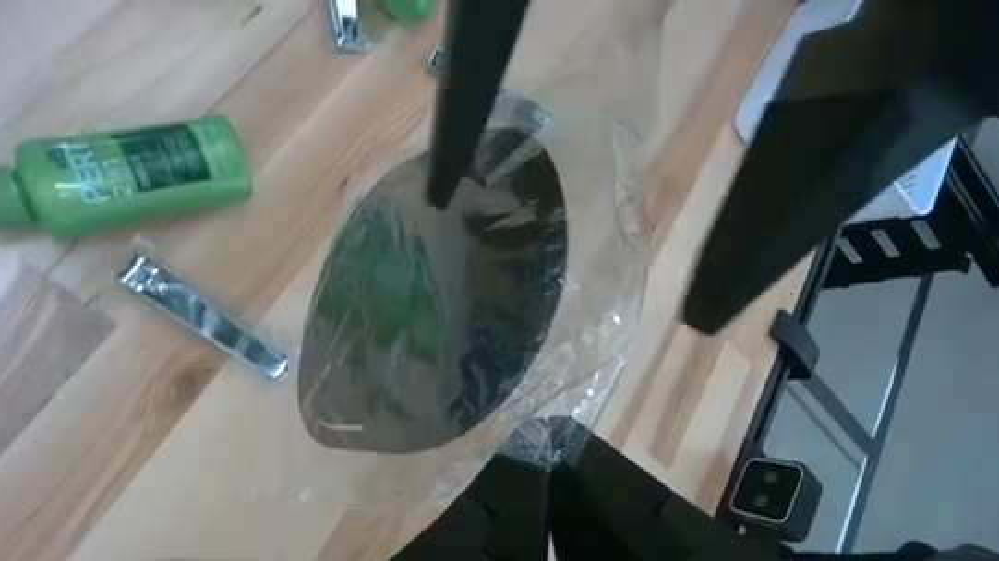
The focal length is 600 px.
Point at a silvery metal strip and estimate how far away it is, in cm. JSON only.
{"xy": [144, 277], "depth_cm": 25.0}
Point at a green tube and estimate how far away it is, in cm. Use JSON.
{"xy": [95, 183], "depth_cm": 23.0}
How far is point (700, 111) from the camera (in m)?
0.457
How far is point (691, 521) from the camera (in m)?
0.067
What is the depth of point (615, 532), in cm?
6.6
